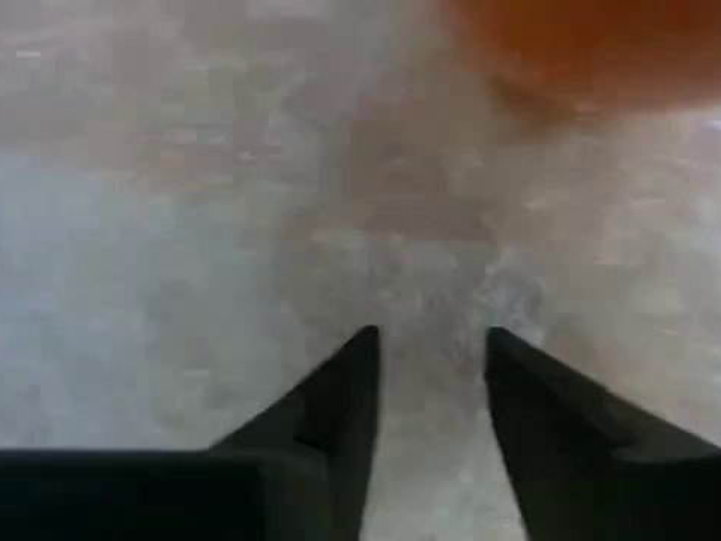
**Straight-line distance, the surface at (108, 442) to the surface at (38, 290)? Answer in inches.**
approximately 1.8 inches

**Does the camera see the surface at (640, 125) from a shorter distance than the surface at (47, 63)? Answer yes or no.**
yes

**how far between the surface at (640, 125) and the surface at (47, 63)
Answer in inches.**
approximately 5.9 inches

